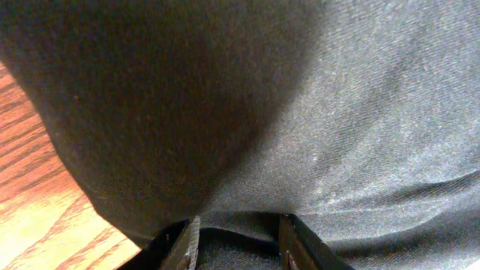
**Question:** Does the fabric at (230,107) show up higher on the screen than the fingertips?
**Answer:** yes

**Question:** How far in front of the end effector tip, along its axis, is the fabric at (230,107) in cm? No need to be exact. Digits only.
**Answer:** 1

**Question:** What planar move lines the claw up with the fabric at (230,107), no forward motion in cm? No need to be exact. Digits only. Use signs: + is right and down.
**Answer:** 0, -4

